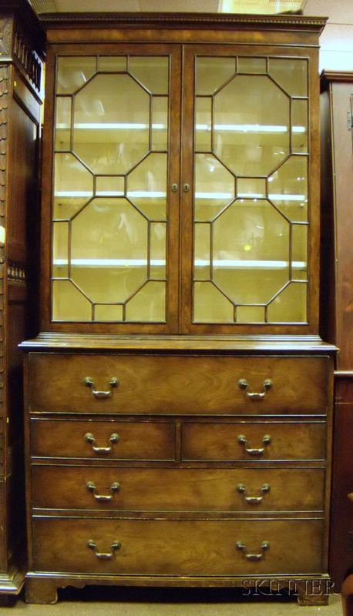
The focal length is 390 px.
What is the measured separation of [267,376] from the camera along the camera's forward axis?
1566 millimetres

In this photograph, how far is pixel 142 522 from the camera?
1.57 m

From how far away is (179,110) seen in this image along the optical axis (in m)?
1.63

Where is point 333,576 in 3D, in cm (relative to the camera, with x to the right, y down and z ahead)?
(66, 112, 164)

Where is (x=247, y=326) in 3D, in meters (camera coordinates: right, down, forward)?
(0.30, 0.08, 1.65)

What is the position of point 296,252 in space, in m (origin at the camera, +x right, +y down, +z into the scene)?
(0.52, -0.24, 1.70)

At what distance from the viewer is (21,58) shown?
1.63 metres

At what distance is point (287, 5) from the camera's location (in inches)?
85.8

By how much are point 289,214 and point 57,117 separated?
1.07 m

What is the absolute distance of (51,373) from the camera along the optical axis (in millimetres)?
1563

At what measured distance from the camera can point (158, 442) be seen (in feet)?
5.14

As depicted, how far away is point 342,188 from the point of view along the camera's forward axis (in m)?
1.70

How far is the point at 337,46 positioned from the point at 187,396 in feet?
8.22

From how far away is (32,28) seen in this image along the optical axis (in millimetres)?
1676

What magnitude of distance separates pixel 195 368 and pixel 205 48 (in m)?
1.31

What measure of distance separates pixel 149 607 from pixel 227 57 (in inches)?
89.9

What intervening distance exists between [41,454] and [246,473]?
32.6 inches

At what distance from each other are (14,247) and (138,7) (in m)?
1.61
